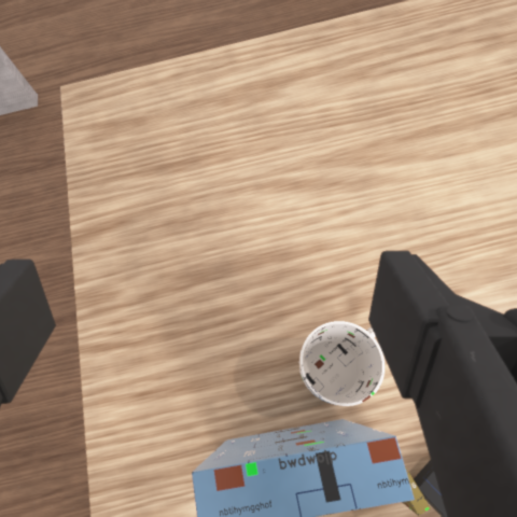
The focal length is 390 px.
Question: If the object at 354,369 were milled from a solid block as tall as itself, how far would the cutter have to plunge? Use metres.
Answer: 0.092 meters.

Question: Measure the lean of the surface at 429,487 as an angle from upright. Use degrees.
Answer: 89°.

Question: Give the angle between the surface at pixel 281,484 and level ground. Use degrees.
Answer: 0°.

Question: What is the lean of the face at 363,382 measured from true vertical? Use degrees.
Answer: 7°.

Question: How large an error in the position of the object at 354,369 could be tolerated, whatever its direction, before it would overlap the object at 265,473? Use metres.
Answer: 0.018 meters.

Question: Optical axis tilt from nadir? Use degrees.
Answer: 19°.

